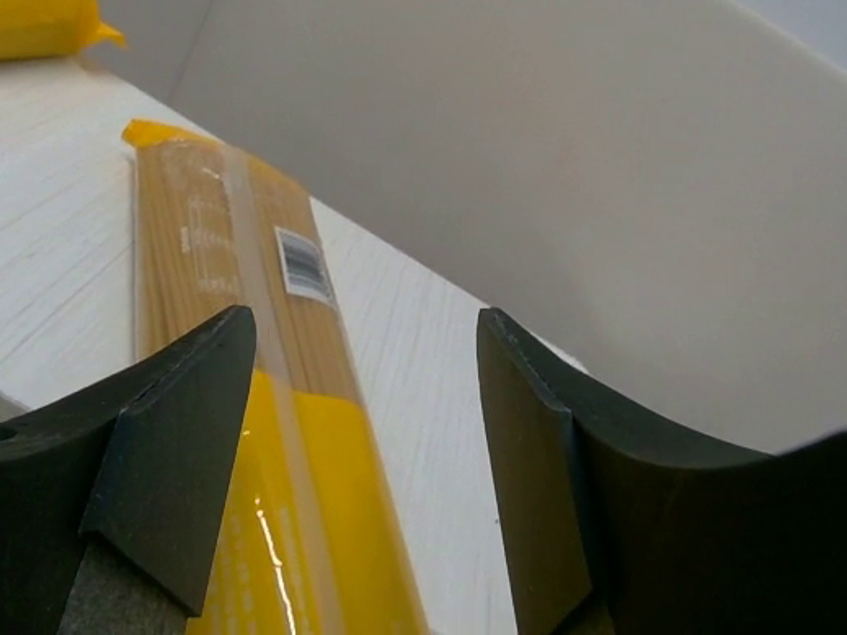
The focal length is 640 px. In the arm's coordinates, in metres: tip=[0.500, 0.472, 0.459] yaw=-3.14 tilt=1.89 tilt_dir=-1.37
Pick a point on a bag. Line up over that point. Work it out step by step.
Bag: at (276, 407)
Where the gripper would land: (276, 442)
Error right in the image ≈ -0.002 m
Error up in the image ≈ 0.012 m
Image right, in the arm's axes = (cos(yaw), sin(yaw)) = (cos(-3.14), sin(-3.14)) = (-1.000, -0.002)
Image up, in the arm's axes = (-sin(yaw), cos(yaw)) = (0.002, -1.000)
Move = error right × image right + error up × image up = -0.002 × (-1.000, -0.002) + 0.012 × (0.002, -1.000) = (0.002, -0.012) m
Goal = tip + move = (0.500, 0.472) + (0.002, -0.012) = (0.502, 0.460) m
Length of the move = √(0.002² + (-0.012)²) = 0.012 m
Already lined up (within 0.02 m)? 0.012 < 0.02, so yes
